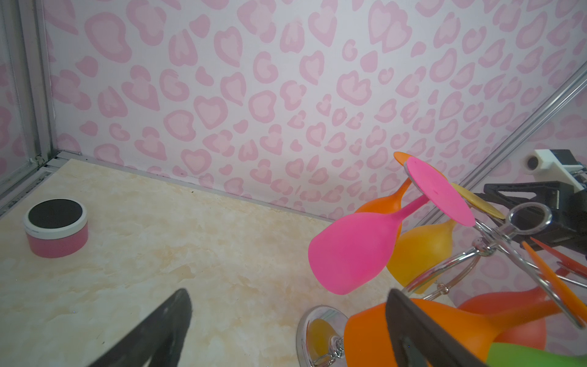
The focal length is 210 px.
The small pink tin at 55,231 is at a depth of 27.9 centimetres.
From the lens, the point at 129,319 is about 28.9 centimetres away.
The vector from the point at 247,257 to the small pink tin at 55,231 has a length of 30.1 centimetres.
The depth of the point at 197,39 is 39.7 centimetres.
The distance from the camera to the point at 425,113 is 58.9 centimetres.
